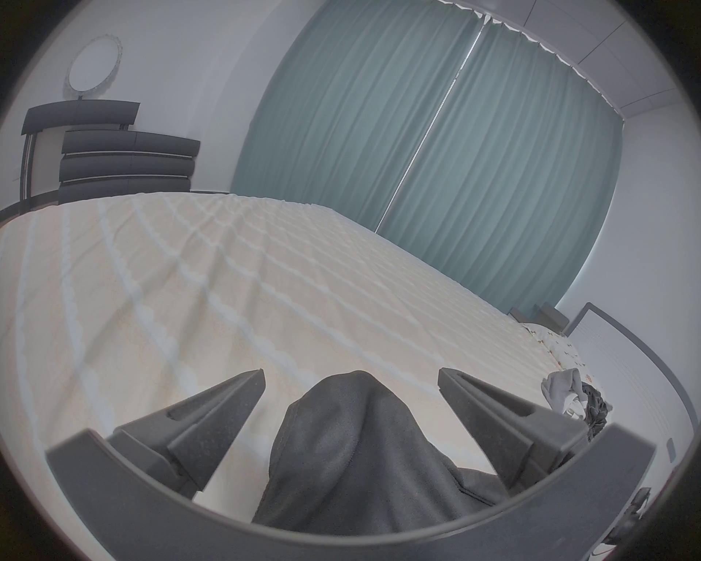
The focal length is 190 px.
From the camera, how far is pixel <442, 222>?
=> 1.28 meters
which of pixel <459, 384> and pixel <349, 140> does the camera see from farther away
=> Pixel <349, 140>
What's the distance from my viewpoint to pixel <310, 365>?
=> 0.18 meters
What is the distance between the camera and pixel <370, 163>?
=> 1.30 meters
From the camera's point of view, is pixel <479, 138> more than 2 meters away? Return a boolean.
=> False
If I'm looking through this camera, how far away is pixel <359, 138>?
=> 1.26 meters
